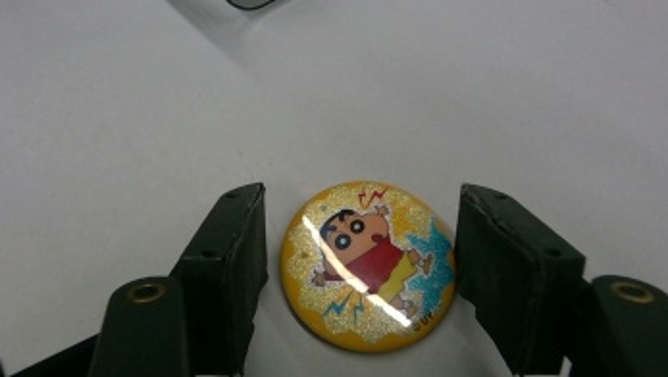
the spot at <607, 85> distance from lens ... 14.2 centimetres
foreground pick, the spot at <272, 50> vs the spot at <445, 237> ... the spot at <445, 237>
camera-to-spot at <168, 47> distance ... 14.7 centimetres
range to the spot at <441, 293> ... 10.0 centimetres
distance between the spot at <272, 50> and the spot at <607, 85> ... 11.5 centimetres
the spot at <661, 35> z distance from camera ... 15.6 centimetres
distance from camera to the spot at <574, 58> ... 14.9 centimetres
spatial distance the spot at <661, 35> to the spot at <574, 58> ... 3.8 centimetres
